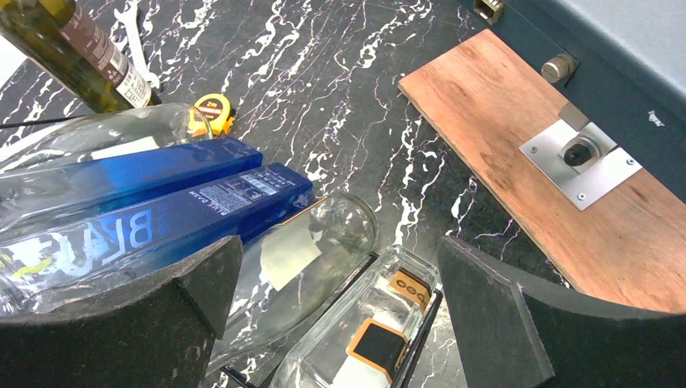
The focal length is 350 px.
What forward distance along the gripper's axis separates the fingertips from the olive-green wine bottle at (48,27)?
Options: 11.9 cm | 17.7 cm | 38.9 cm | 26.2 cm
26.2 cm
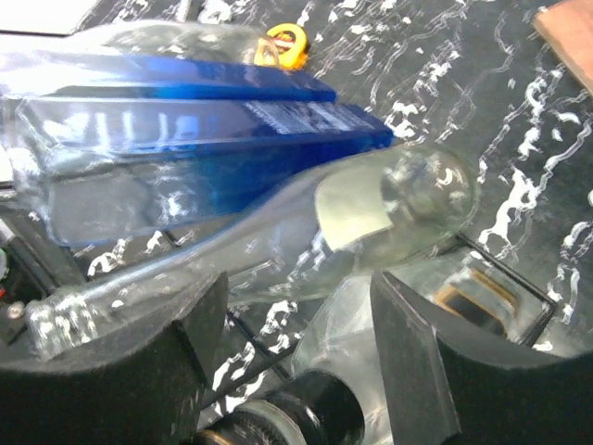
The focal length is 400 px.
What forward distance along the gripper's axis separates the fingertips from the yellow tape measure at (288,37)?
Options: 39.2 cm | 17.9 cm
39.2 cm
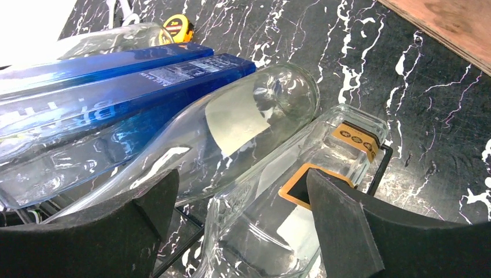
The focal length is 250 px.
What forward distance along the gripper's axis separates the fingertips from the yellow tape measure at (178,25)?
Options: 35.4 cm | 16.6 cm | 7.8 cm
35.4 cm
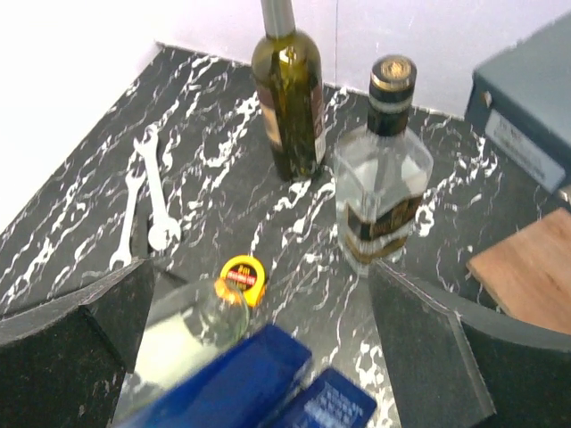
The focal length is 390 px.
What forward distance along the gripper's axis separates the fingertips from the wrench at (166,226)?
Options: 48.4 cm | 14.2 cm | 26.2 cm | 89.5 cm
26.2 cm
